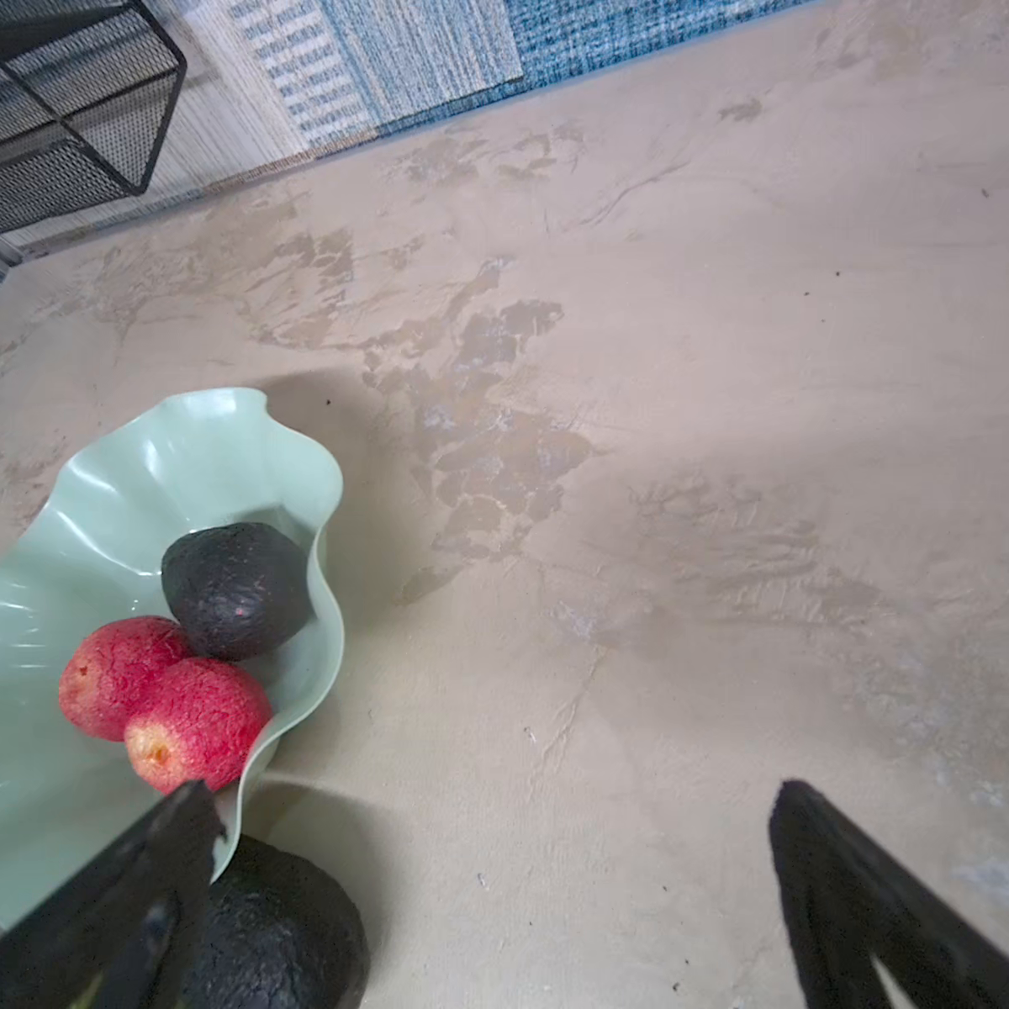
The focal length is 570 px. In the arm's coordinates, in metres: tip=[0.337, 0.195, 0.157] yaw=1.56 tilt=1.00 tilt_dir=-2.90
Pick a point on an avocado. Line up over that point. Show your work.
Avocado: pixel (236, 569)
Spot straight below the gripper: (624, 819)
Error right in the image ≈ -0.153 m
Error up in the image ≈ 0.094 m
Image right, in the arm's axes = (cos(yaw), sin(yaw)) = (cos(1.56), sin(1.56)) = (0.011, 1.000)
Image up, in the arm's axes = (-sin(yaw), cos(yaw)) = (-1.000, 0.011)
Move = error right · image right + error up · image up = -0.153 · (0.011, 1.000) + 0.094 · (-1.000, 0.011) = (-0.096, -0.152) m
Target = tip + move = (0.337, 0.195) + (-0.096, -0.152) = (0.241, 0.043) m
Distance to move = √((-0.096)² + (-0.152)²) = 0.180 m
Lined up before the move (within 0.02 m)? 0.180 ≥ 0.02, so no
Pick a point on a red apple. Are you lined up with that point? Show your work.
Red apple: pixel (203, 716)
Spot straight below the gripper: (624, 819)
Error right in the image ≈ -0.164 m
Error up in the image ≈ 0.037 m
Image right, in the arm's axes = (cos(yaw), sin(yaw)) = (cos(1.56), sin(1.56)) = (0.011, 1.000)
Image up, in the arm's axes = (-sin(yaw), cos(yaw)) = (-1.000, 0.011)
Move = error right · image right + error up · image up = -0.164 · (0.011, 1.000) + 0.037 · (-1.000, 0.011) = (-0.039, -0.164) m
Target = tip + move = (0.337, 0.195) + (-0.039, -0.164) = (0.298, 0.031) m
Distance to move = √((-0.039)² + (-0.164)²) = 0.169 m
Lined up (within 0.02 m)? 0.169 ≥ 0.02, so no
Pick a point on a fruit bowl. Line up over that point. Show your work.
Fruit bowl: pixel (40, 793)
Spot straight below the gripper: (624, 819)
Error right in the image ≈ -0.267 m
Error up in the image ≈ 0.012 m
Image right, in the arm's axes = (cos(yaw), sin(yaw)) = (cos(1.56), sin(1.56)) = (0.011, 1.000)
Image up, in the arm's axes = (-sin(yaw), cos(yaw)) = (-1.000, 0.011)
Move = error right · image right + error up · image up = -0.267 · (0.011, 1.000) + 0.012 · (-1.000, 0.011) = (-0.015, -0.267) m
Target = tip + move = (0.337, 0.195) + (-0.015, -0.267) = (0.322, -0.072) m
Distance to move = √((-0.015)² + (-0.267)²) = 0.267 m
Lined up before the move (within 0.02 m)? 0.267 ≥ 0.02, so no
